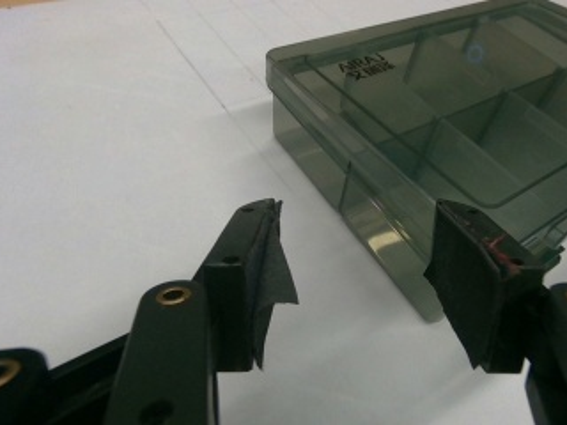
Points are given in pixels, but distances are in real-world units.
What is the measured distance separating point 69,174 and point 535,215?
0.630 ft

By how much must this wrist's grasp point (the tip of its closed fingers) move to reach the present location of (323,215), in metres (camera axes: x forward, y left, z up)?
(0.068, 0.001, 0.006)

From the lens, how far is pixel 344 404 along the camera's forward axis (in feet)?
0.426

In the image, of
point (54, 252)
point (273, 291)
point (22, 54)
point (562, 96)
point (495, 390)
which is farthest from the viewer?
point (22, 54)

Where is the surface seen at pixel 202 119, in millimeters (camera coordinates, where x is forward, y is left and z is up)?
(216, 44, 51)

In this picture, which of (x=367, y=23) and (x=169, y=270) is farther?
(x=367, y=23)

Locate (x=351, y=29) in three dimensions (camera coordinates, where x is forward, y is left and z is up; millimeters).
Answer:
(289, -52, 140)

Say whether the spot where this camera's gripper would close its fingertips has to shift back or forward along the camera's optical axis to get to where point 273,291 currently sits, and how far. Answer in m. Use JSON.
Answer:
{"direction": "back", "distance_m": 0.018}

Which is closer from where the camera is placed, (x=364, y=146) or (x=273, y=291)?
(x=273, y=291)

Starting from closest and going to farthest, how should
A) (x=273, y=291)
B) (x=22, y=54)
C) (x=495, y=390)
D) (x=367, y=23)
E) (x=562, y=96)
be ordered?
(x=273, y=291), (x=495, y=390), (x=562, y=96), (x=22, y=54), (x=367, y=23)

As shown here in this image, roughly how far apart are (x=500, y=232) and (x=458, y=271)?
1.3 cm

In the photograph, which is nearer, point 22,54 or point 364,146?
point 364,146

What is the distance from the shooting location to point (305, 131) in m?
0.175

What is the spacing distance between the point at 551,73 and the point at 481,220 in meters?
0.165

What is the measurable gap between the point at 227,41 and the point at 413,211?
0.200 m

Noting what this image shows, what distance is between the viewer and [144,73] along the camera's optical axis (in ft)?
0.784

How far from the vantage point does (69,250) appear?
0.535ft

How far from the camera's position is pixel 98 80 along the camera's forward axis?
23.2cm

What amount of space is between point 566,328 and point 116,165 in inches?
7.42

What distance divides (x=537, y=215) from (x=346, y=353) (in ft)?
0.265

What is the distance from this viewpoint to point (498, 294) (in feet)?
0.224

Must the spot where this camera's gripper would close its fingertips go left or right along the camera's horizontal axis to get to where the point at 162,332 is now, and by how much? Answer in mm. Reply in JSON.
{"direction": "left", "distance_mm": 39}

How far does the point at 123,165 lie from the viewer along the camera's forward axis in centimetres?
19.2

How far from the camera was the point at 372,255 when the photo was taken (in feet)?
0.543

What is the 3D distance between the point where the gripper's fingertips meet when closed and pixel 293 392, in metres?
0.060

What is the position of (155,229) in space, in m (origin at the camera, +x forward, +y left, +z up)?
(0.171, 0.055, -0.007)

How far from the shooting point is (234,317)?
0.247 feet
